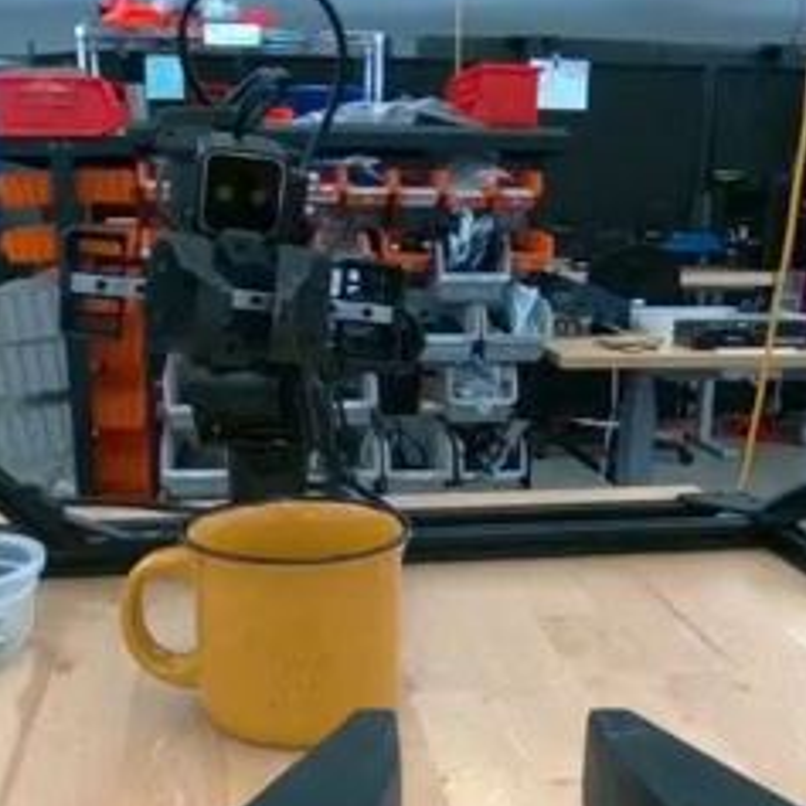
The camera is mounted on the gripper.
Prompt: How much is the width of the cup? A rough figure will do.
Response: It's about 14 centimeters across.

